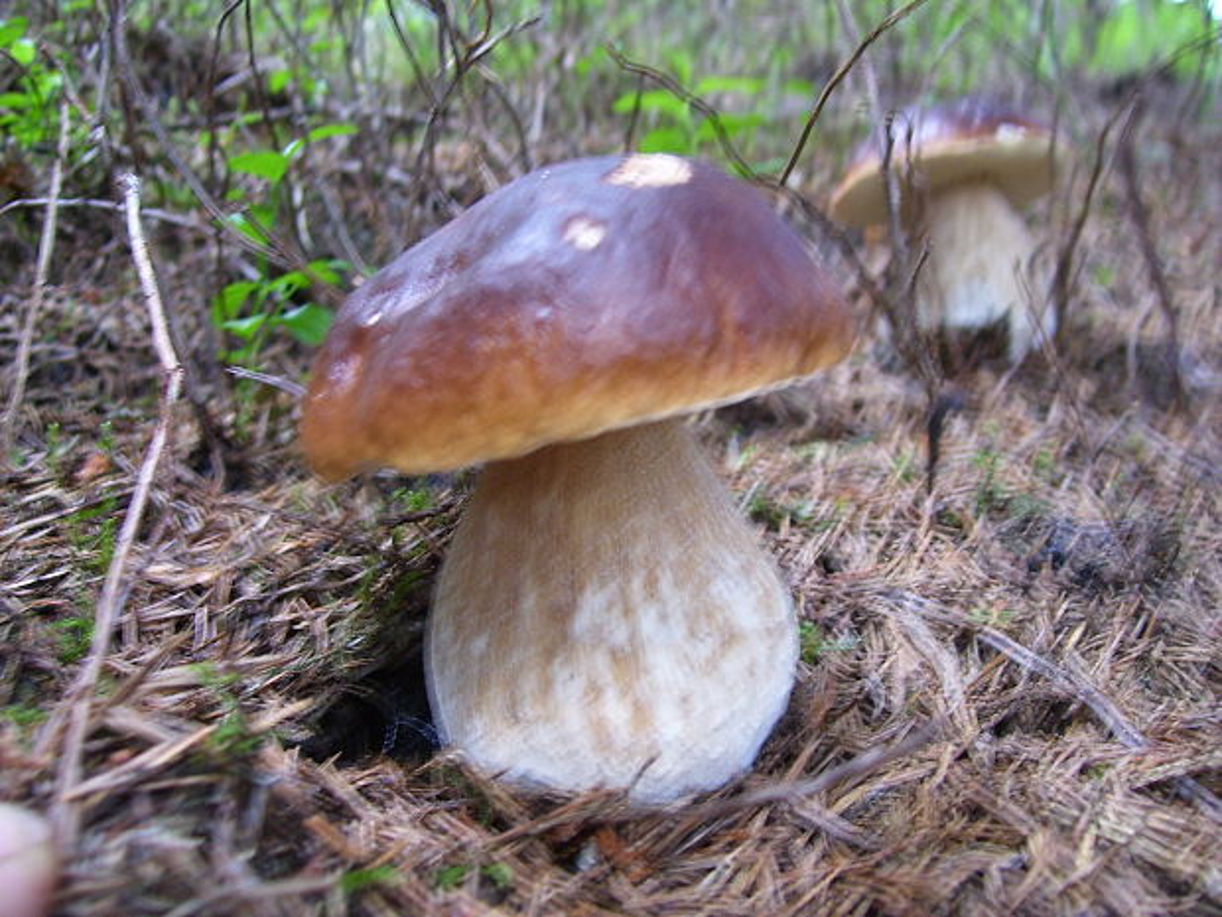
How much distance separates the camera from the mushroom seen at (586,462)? 26.4 cm
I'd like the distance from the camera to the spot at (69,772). 19.8 cm
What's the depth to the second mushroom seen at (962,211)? 55.8 cm
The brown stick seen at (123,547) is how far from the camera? 22.1 cm
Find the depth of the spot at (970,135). 49.3 cm
